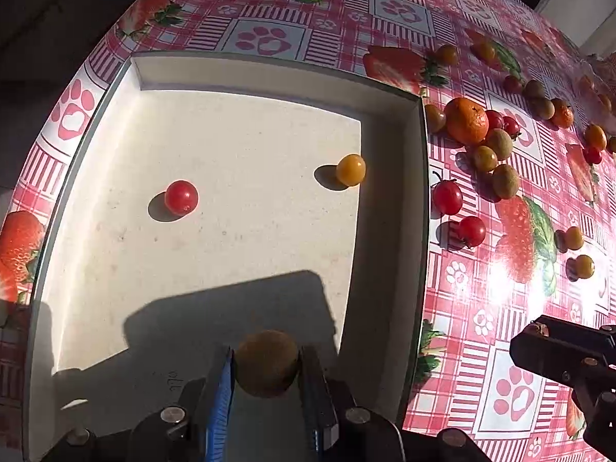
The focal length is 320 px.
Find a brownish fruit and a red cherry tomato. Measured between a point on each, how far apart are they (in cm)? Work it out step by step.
Brownish fruit: at (267, 354), depth: about 11.1 cm
Red cherry tomato: at (181, 195), depth: about 17.6 cm
Difference in the image plane: about 8.9 cm
Depth difference = 17.6 - 11.1 = 6.5 cm
Total distance = sqrt(difference in the image plane^2 + depth difference^2) = sqrt(8.9^2 + 6.5^2) = 11.0 cm
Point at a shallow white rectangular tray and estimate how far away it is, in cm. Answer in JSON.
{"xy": [136, 296], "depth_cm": 18.2}
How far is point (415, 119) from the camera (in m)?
0.18
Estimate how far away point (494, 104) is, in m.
0.22
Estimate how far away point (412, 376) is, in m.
0.14
